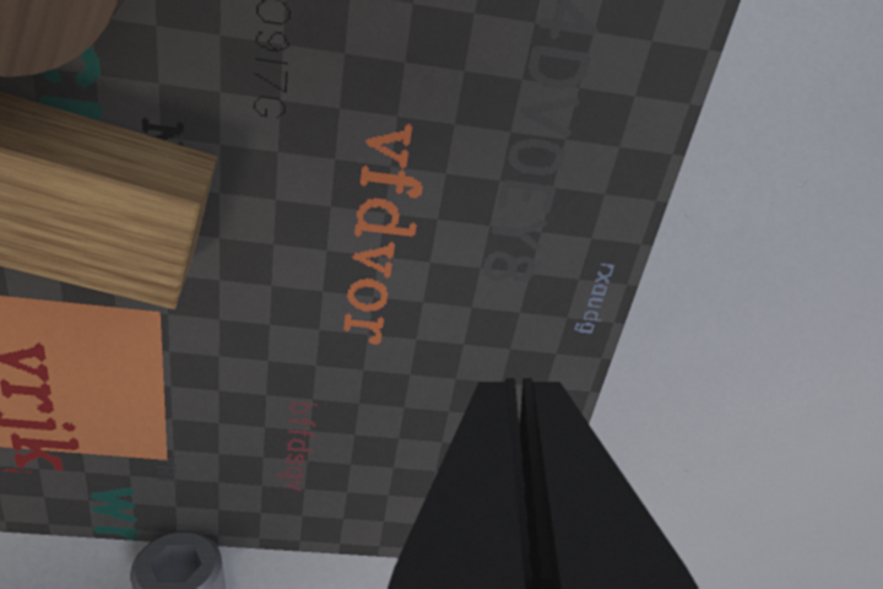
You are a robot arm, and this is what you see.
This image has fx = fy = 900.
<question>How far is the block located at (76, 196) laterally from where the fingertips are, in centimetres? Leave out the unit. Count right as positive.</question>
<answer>-9.9</answer>
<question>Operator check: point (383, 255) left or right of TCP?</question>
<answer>left</answer>
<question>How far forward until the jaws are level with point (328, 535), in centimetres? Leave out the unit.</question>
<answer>11.8</answer>
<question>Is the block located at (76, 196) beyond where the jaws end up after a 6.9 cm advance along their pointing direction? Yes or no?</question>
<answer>Yes</answer>
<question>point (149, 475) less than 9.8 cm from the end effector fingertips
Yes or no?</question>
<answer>No</answer>
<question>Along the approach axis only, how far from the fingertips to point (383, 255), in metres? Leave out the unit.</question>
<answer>0.119</answer>
